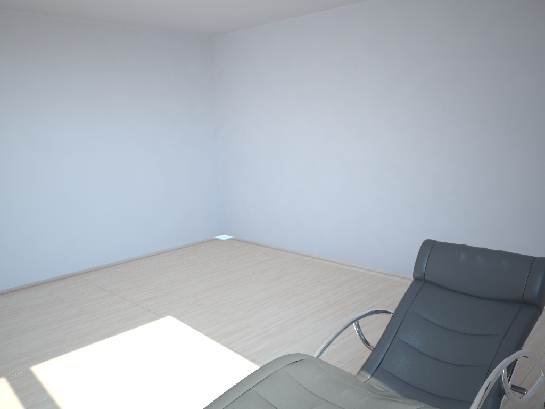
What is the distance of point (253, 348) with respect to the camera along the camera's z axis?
144 inches

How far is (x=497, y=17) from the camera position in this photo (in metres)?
4.10

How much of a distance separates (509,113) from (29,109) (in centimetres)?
479

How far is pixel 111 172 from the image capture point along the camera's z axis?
5818 millimetres

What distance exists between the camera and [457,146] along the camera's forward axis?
4512 mm

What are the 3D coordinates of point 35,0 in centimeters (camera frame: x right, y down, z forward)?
(-227, -195, 452)

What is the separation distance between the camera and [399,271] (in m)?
5.16

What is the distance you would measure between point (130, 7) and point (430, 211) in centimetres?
374

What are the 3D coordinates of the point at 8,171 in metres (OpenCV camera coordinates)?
(-2.79, -0.35, 4.99)

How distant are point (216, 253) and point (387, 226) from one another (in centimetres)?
237

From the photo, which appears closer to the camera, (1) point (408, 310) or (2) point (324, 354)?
(1) point (408, 310)

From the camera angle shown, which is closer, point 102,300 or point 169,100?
point 102,300

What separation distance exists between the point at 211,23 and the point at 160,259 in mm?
3048

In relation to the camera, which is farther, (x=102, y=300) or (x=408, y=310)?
(x=102, y=300)

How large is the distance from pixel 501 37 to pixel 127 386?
162 inches

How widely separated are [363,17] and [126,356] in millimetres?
4026

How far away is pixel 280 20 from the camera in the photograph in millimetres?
5783

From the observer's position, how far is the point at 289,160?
606 cm

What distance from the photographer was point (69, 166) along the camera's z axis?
5449 millimetres

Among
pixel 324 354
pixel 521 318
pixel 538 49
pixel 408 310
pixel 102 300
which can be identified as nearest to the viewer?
pixel 521 318

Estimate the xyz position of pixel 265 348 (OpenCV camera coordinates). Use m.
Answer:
(-0.05, 1.11, 3.66)

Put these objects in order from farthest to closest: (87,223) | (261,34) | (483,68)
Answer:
(261,34), (87,223), (483,68)

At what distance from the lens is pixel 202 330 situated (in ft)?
13.1
